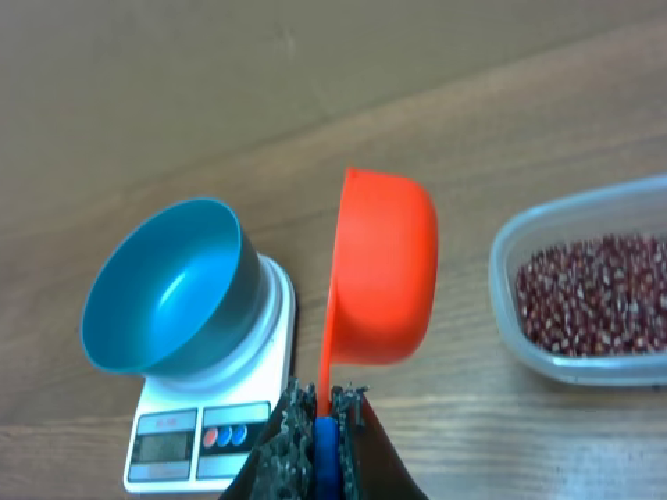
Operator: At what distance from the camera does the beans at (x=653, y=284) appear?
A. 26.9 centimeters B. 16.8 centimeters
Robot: A
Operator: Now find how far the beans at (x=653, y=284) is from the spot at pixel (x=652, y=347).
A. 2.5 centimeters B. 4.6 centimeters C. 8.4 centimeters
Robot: B
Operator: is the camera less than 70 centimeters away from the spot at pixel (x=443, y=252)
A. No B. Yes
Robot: B
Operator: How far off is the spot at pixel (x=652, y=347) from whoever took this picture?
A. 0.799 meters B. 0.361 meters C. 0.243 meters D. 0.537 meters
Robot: C
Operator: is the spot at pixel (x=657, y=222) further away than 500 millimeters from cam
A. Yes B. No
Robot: B
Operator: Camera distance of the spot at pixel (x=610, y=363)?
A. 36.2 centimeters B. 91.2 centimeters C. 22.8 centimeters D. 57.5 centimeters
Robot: C
